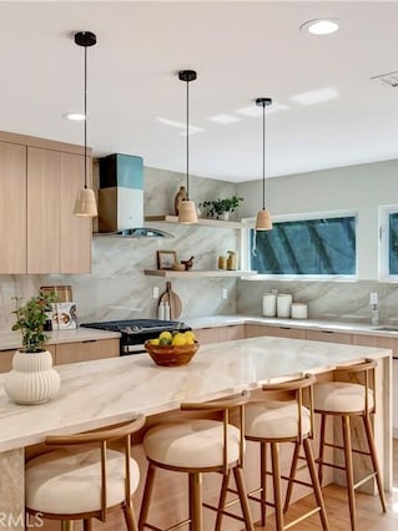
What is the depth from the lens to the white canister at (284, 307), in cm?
585.5
